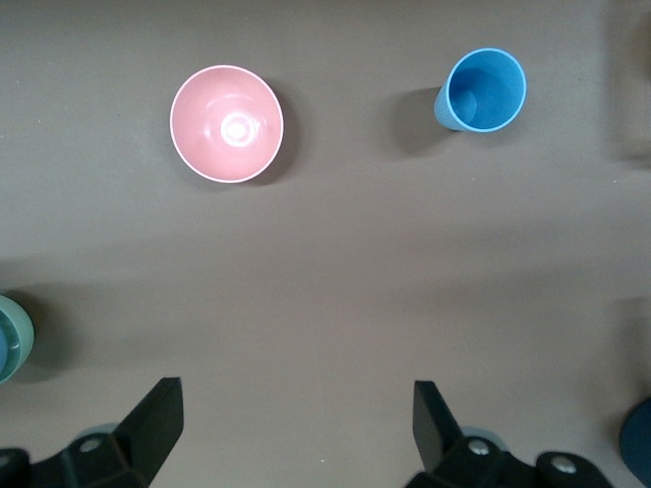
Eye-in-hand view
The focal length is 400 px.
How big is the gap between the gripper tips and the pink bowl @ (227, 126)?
The gap is 42 cm.

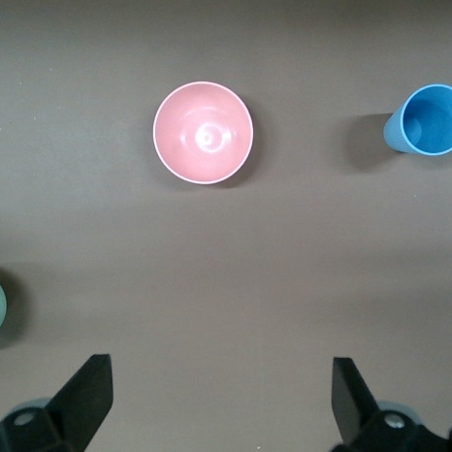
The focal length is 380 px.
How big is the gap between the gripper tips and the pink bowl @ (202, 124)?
The gap is 44 cm.

